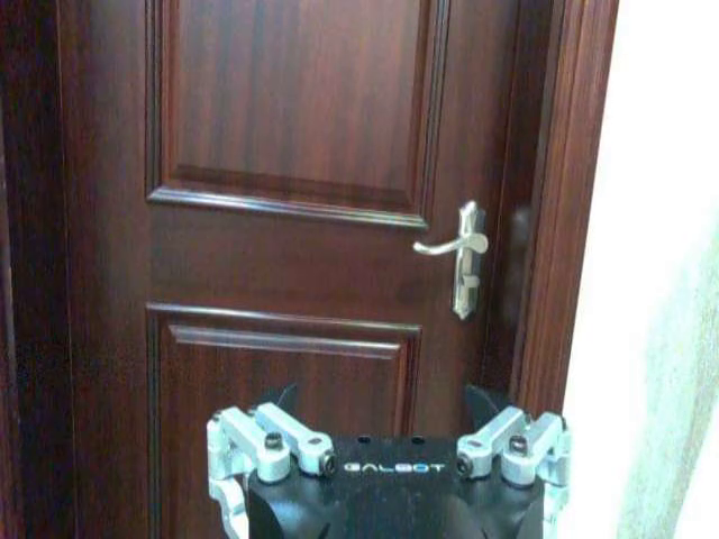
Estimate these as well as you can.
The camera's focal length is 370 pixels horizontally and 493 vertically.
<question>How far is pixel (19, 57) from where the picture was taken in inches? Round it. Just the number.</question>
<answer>18</answer>
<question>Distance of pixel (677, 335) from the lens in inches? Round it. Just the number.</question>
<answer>22</answer>
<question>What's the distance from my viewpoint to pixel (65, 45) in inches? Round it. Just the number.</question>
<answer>20</answer>
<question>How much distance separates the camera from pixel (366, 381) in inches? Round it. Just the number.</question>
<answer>25</answer>
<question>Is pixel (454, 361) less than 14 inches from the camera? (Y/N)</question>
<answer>N</answer>
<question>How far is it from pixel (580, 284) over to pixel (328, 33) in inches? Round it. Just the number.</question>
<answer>18</answer>
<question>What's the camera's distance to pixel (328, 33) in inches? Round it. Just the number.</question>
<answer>21</answer>
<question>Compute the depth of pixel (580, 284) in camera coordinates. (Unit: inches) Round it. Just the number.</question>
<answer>20</answer>
